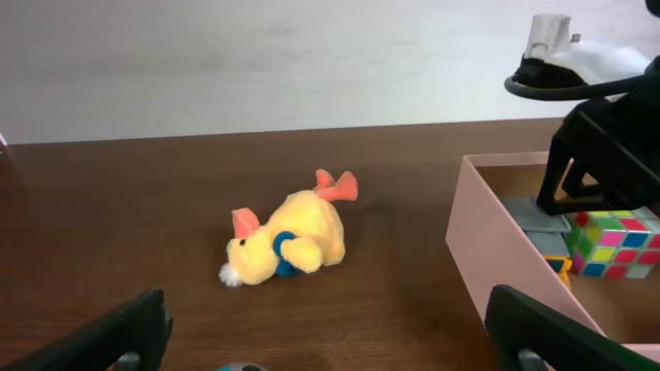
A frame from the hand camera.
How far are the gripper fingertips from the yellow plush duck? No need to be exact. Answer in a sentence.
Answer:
Measured at the fingertips, my distance to the yellow plush duck is 21 cm.
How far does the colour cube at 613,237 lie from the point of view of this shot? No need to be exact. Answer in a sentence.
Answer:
Measured from the camera, the colour cube at 613,237 is 29 cm away.
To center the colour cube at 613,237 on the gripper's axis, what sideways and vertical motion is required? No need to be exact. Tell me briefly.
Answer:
Move the gripper 24 cm right and 9 cm down.
